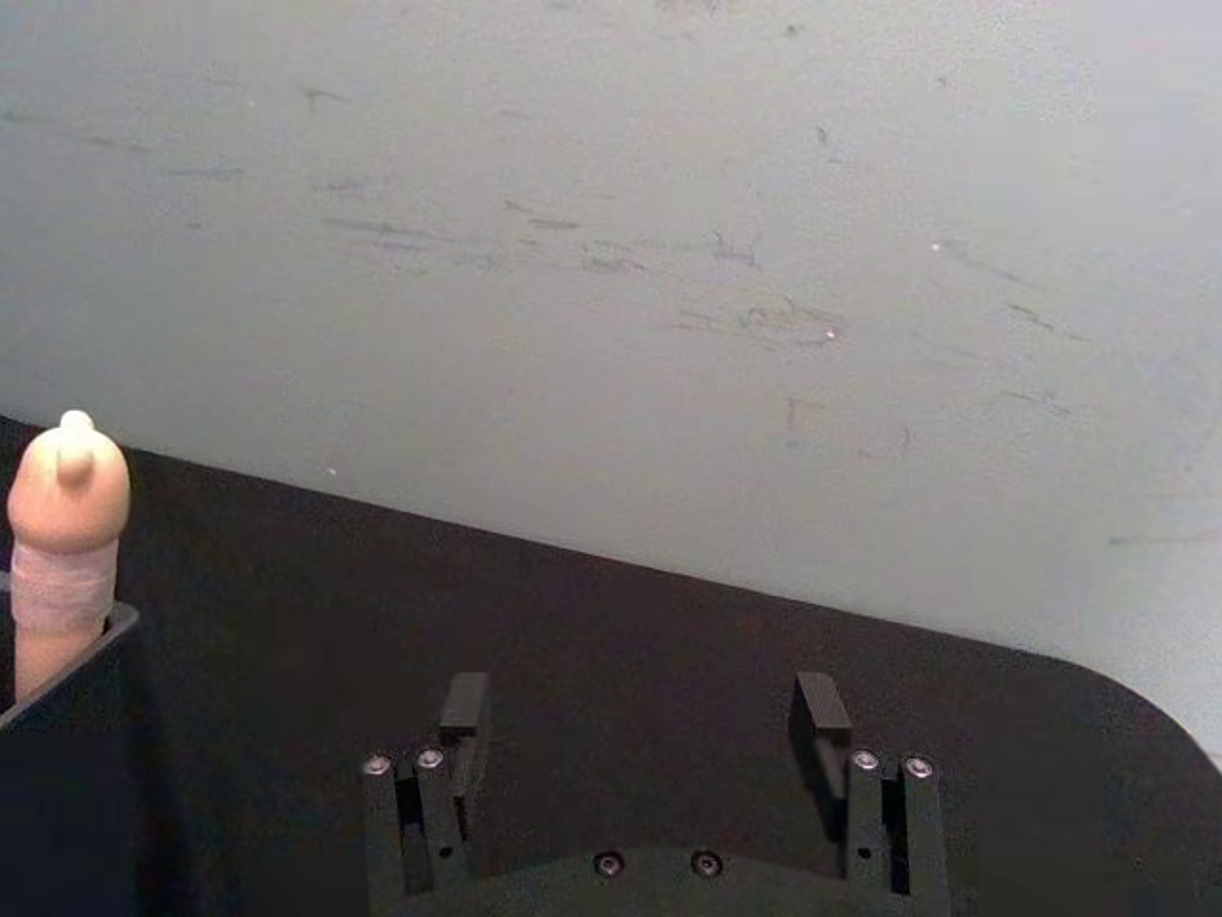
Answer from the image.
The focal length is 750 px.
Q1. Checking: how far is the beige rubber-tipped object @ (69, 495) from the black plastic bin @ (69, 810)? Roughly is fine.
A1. About 64 mm.

